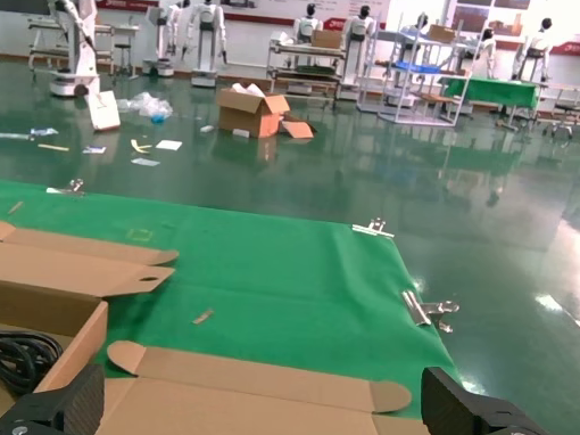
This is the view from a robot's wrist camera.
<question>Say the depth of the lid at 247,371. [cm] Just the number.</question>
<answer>45.2</answer>
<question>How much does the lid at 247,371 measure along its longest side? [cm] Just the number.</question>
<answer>28.4</answer>
